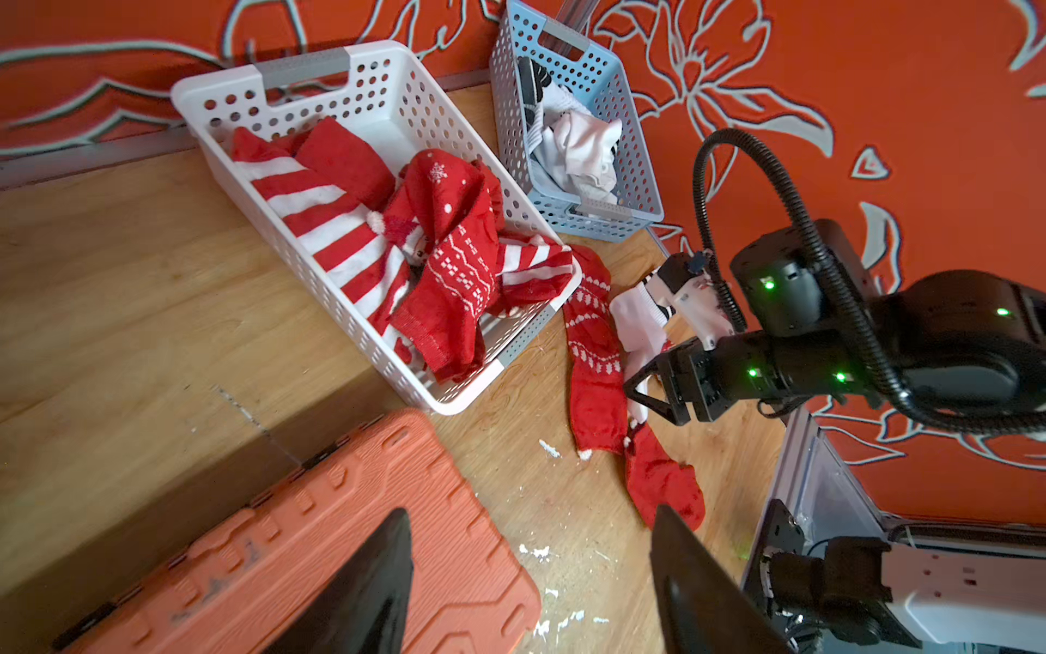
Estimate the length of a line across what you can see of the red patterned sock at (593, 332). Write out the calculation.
Physical span ≈ 25.0 cm
Endpoints: (588, 248), (600, 449)
Span in the image = sqrt((600 - 588)^2 + (449 - 248)^2) = 201 px
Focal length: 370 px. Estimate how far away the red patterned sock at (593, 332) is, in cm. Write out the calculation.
Distance = focal length * physical span / span in the image = 370 * 25.0 / 201 = 46.0 cm
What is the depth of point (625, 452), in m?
0.422
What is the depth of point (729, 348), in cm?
35.1
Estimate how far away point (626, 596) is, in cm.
38.0
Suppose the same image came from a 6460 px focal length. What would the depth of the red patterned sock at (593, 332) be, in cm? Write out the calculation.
Distance = focal length * physical span / span in the image = 6460 * 25.0 / 201 = 803.5 cm
